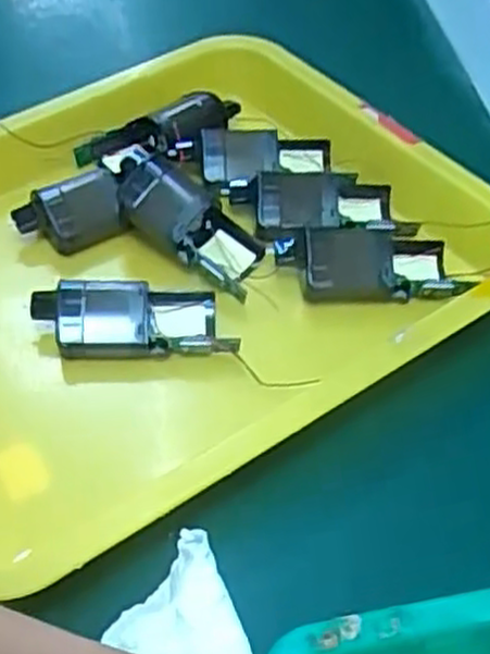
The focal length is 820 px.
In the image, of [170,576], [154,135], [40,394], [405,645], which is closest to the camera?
[405,645]

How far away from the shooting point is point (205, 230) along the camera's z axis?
0.440 meters

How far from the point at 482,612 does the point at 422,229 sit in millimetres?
242

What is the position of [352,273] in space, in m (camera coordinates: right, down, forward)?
(0.052, -0.024, 0.413)

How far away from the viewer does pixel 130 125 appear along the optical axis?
19.66 inches

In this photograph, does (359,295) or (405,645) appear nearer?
(405,645)

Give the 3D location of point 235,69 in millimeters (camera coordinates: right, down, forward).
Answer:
(-7, -149, 512)

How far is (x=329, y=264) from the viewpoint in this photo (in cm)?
41.4

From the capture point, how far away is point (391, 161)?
0.480 m

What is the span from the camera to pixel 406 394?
1.229ft

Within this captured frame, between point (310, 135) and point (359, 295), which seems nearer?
point (359, 295)

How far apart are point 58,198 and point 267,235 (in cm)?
11.3

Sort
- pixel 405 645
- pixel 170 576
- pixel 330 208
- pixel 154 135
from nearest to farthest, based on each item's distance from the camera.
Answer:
pixel 405 645 < pixel 170 576 < pixel 330 208 < pixel 154 135

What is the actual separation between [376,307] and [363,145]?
0.374 ft

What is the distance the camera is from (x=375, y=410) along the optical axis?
0.369m

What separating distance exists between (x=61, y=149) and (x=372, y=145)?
6.99 inches

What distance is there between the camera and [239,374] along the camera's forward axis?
15.32 inches

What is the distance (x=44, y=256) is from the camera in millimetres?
460

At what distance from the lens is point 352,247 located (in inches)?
16.59

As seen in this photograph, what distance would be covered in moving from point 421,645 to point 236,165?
1.010 ft

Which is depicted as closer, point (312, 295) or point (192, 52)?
point (312, 295)

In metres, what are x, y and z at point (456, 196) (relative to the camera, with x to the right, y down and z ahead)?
(0.108, -0.065, 0.448)

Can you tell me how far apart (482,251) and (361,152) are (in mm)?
100
